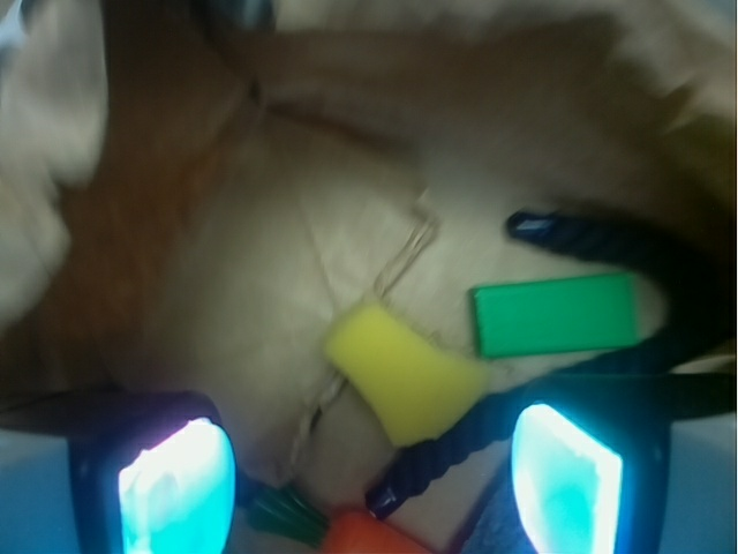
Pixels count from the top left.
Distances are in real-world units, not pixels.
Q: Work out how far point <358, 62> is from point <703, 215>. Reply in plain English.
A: Straight-line distance, point <358, 62> to point <703, 215>: 142 millimetres.
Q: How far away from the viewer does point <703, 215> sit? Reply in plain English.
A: From the viewpoint of this photo, point <703, 215> is 132 millimetres away.
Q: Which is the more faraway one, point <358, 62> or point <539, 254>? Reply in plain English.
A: When point <358, 62> and point <539, 254> are compared by camera distance, the farther is point <539, 254>.
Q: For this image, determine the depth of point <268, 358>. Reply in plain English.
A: Point <268, 358> has a depth from the camera of 165 millimetres.
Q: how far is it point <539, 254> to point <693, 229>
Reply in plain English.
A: The 3D distance between point <539, 254> and point <693, 229> comes to 60 millimetres.
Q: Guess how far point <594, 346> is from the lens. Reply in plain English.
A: Point <594, 346> is at a depth of 147 millimetres.
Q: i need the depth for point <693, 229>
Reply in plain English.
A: From the lens, point <693, 229> is about 139 millimetres away.
